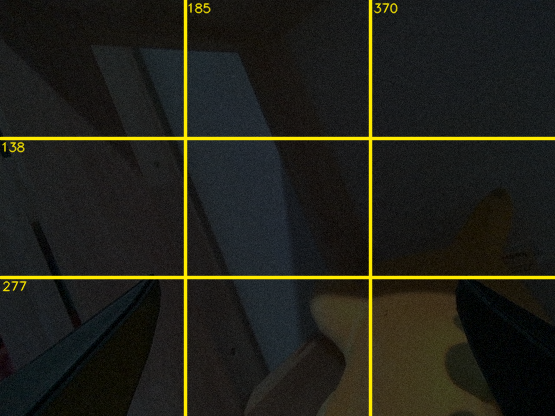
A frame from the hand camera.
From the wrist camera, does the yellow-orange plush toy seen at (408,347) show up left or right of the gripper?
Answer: right
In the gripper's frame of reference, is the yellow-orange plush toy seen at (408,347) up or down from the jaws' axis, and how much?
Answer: 0.076m down
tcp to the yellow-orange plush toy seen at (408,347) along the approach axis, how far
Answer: approximately 0.040m
